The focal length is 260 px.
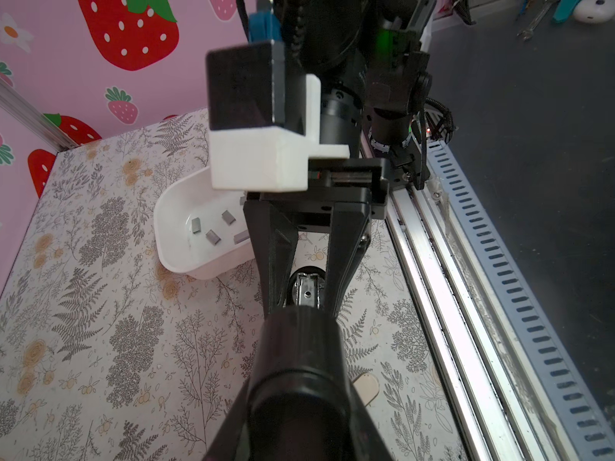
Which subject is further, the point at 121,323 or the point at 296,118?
the point at 121,323

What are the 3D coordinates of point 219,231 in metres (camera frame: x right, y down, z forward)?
(-0.153, 0.003, 0.441)

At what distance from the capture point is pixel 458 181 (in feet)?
1.347

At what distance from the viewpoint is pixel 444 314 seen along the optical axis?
328mm

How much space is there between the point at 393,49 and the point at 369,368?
1.017 ft

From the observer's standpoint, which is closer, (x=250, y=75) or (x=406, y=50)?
(x=250, y=75)

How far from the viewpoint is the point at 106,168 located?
579mm

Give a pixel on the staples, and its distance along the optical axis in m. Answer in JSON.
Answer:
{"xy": [213, 236], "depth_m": 0.433}

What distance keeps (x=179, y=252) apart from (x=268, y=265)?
0.985 ft

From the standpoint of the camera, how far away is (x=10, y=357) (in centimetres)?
40.0

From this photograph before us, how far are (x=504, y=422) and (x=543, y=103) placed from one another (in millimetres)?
466

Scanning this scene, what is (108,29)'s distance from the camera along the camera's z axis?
522mm

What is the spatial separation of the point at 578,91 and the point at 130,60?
86.1 centimetres

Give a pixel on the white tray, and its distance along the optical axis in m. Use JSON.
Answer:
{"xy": [200, 269], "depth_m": 0.349}

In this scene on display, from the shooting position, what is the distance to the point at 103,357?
1.226ft

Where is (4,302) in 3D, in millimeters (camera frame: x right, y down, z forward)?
(-564, 125, 454)

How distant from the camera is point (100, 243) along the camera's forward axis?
1.571 ft

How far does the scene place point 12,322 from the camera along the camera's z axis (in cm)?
43.1

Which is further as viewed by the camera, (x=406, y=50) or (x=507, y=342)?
(x=507, y=342)
